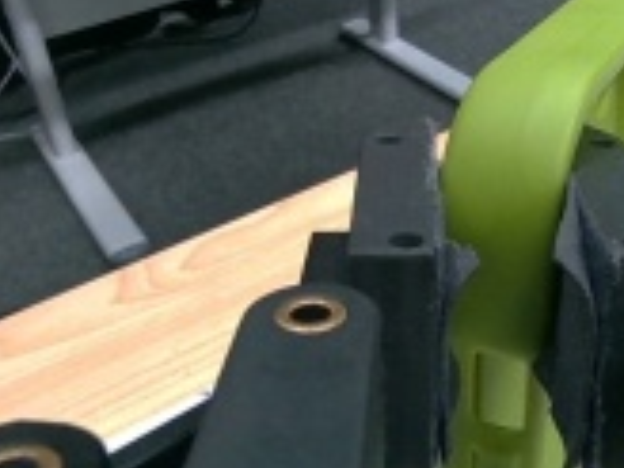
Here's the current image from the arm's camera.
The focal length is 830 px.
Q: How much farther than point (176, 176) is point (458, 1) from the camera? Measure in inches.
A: roughly 20.3in
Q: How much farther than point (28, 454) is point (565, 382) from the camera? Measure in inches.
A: roughly 0.9in
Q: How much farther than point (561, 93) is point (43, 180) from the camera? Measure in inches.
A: roughly 60.3in
